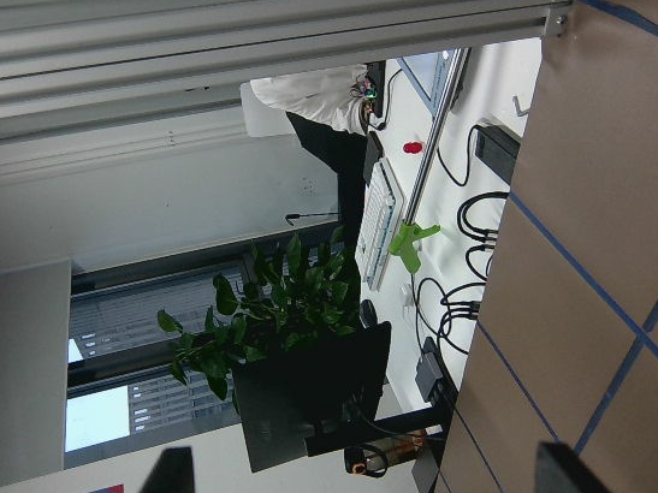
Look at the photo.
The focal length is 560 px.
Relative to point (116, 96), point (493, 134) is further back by 36.0 centimeters.
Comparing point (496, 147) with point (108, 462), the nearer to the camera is point (496, 147).
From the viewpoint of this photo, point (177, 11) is 43.0 centimeters away.
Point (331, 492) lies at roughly 248.6 centimeters from the camera.
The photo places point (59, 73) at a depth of 42.4 centimeters.
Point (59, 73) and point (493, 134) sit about 58.6 centimeters from each other.
